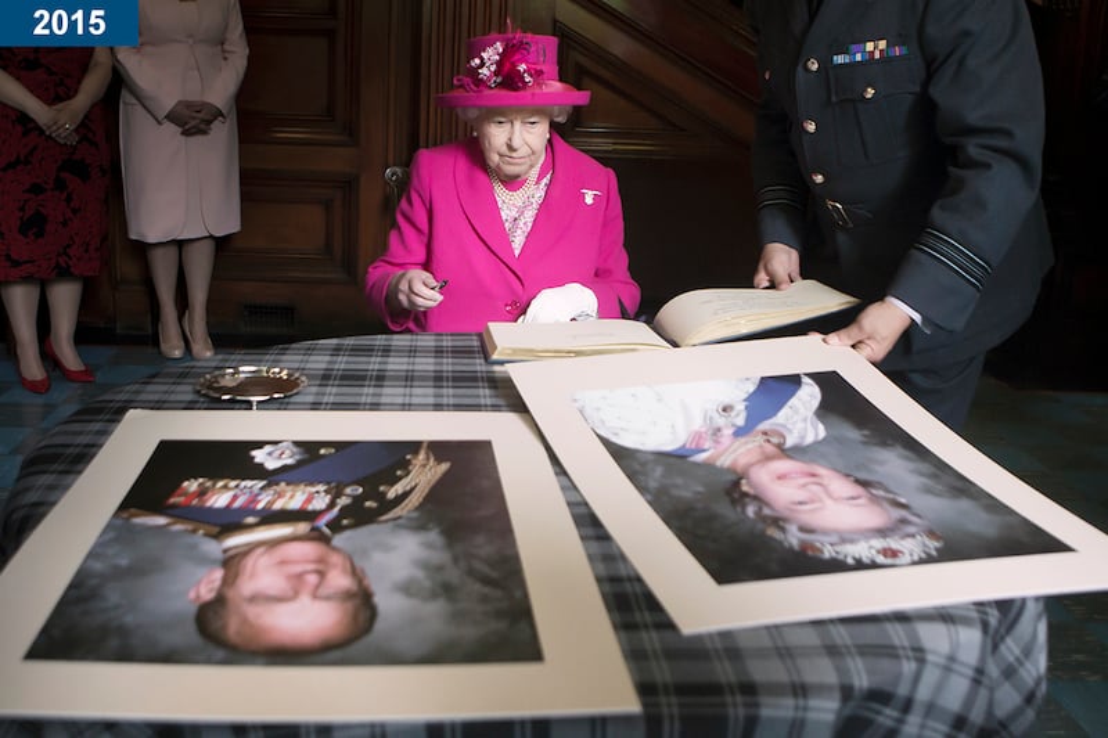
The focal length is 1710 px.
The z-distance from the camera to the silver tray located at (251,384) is 247.1 centimeters.
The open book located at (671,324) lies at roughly 275.0 centimeters from the camera.
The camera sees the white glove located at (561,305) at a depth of 320.9 centimeters.
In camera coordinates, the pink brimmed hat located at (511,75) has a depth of 348.4 centimeters.
